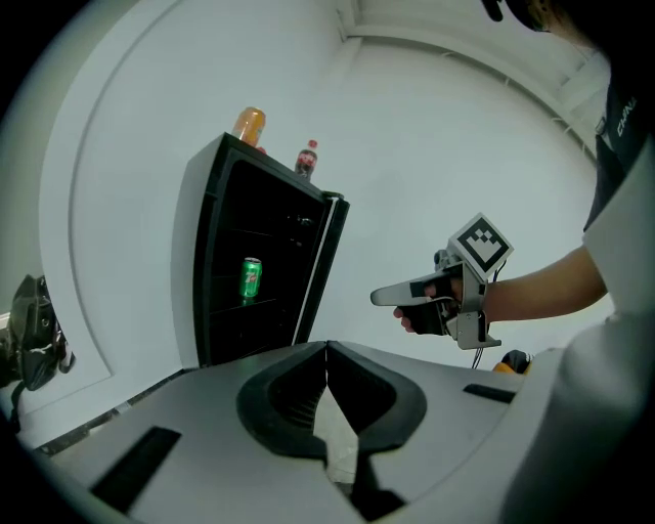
Q: Compute the norm of the vector from pixel 362,253 to the green can at 252,278. Answer in a sentence.
A: I'd say 54.1cm.
Q: Given pixel 425,237 and the green can at 252,278, return the one farther from the camera. Tell me briefly.
A: Pixel 425,237, I'd say.
Q: How far back from the lens is pixel 343,245? Tell me briefly.
A: Maybe 80.4cm.
Q: From where this photo was taken, how far away is pixel 383,222? Tell me briefly.
A: About 74.0cm from the camera.
Q: Estimate how far pixel 383,222 lies from pixel 343,245 in the physical scene. Tell me briefly.
A: Around 23.5cm, point to point.
Q: Along the viewing direction, how far away is pixel 366,249? Tell me briefly.
A: Looks like 77.4cm.
Q: What's the depth of pixel 375,264 in this frame? Answer in a sentence.
A: Pixel 375,264 sits about 76.8cm away.
